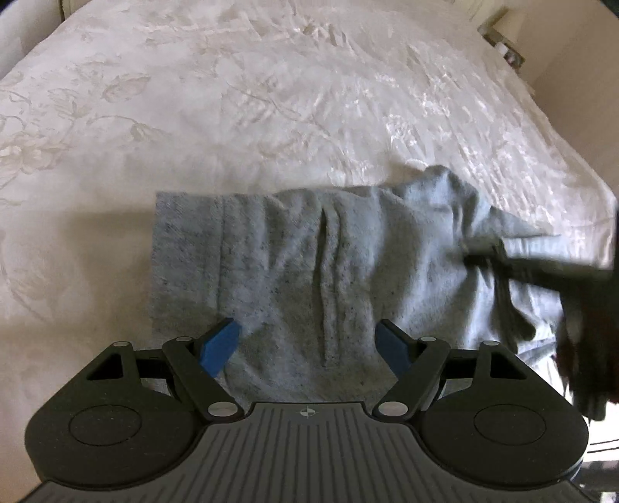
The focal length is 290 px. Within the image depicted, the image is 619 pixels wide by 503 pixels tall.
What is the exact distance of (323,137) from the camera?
0.882 ft

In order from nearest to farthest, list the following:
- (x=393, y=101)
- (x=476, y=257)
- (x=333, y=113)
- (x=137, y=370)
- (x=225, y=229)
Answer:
(x=137, y=370) → (x=225, y=229) → (x=476, y=257) → (x=333, y=113) → (x=393, y=101)

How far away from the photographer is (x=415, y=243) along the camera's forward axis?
0.708 ft

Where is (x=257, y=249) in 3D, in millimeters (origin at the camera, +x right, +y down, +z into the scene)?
(-31, -7, 168)

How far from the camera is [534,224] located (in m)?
0.37

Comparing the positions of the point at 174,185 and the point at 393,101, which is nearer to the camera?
the point at 174,185

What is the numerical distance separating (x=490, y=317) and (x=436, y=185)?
5.76 inches

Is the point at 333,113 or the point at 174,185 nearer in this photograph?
the point at 174,185

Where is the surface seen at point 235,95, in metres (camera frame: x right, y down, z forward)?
(-0.077, -0.171, 0.255)

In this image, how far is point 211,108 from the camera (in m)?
0.24

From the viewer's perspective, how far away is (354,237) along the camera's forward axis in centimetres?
19.8

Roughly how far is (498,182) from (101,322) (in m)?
0.52

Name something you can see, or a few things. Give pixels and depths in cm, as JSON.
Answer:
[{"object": "wide bed", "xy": [270, 96], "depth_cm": 27.0}, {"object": "grey pants", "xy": [309, 263], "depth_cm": 18.2}]

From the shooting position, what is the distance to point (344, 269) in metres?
0.19

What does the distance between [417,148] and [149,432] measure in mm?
366

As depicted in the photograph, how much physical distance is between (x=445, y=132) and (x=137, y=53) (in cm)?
44.5

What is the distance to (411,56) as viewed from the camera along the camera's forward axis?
0.47 meters

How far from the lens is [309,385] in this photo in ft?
0.54
